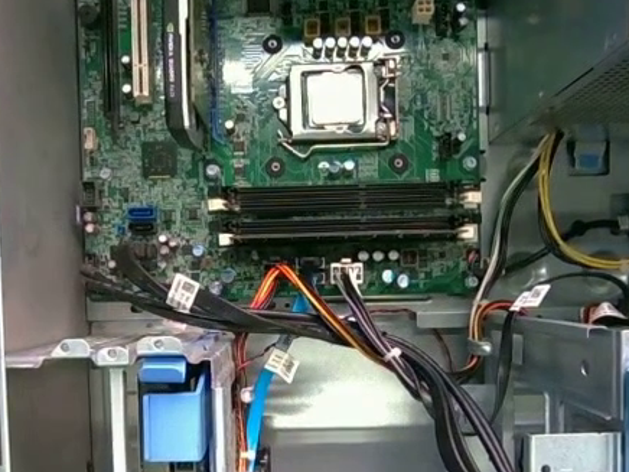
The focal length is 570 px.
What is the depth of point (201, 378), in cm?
22.9
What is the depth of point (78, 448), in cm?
34.4
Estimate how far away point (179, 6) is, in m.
0.281
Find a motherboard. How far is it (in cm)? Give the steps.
Location: (280, 104)
Endpoints: (82, 128), (478, 128)
Size in pixels = 478 - 82 = 396 px
Physical size ~ 24.4 cm
Depth = focal length * physical size / size in pixels = 570 * 24.4 / 396 = 35.1 cm
